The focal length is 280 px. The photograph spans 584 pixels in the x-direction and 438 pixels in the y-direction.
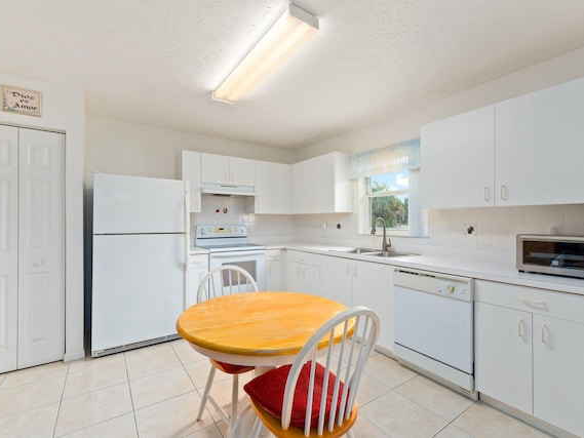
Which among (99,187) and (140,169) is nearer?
(99,187)

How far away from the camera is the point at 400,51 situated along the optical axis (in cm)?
197

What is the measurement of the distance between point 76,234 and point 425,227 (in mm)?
3306

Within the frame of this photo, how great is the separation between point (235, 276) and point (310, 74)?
2269 millimetres

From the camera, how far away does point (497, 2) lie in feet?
5.05

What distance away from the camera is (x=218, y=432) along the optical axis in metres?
1.67

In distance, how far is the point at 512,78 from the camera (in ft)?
7.45

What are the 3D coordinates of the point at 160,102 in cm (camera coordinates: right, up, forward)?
(-131, 116, 280)

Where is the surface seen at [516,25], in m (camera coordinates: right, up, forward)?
(1.34, 1.15, 1.71)

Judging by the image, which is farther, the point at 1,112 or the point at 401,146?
the point at 401,146

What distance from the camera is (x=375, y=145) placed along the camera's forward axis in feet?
11.2

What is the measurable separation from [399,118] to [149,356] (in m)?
3.48

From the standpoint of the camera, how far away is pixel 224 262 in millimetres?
3259

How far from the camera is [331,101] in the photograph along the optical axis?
9.19 ft

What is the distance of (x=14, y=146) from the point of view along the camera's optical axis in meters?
2.30

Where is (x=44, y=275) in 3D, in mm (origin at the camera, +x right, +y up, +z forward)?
(-2143, -489, 2426)

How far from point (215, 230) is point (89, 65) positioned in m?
2.22

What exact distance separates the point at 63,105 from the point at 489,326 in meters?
3.74

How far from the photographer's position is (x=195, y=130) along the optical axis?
3.72 m

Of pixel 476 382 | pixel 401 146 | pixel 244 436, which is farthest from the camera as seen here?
pixel 401 146

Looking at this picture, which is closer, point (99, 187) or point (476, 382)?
point (476, 382)

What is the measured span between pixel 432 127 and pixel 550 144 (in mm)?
834

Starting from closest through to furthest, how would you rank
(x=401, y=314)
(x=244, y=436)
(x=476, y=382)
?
(x=244, y=436), (x=476, y=382), (x=401, y=314)
